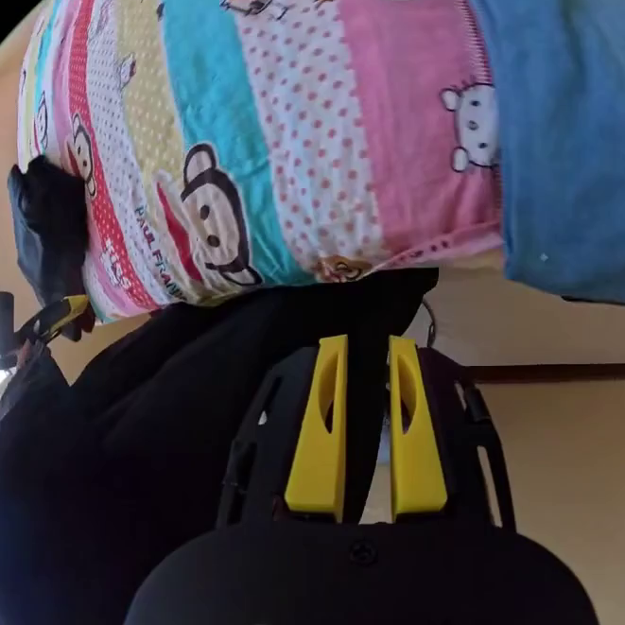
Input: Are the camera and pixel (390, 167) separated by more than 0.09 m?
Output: Yes
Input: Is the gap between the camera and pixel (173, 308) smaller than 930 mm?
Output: Yes
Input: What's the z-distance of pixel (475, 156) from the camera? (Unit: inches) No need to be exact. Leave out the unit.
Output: 6
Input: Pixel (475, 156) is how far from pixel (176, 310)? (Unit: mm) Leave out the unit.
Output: 400
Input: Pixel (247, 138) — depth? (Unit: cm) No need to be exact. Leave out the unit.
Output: 23
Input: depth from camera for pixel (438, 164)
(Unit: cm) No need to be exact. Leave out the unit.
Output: 16
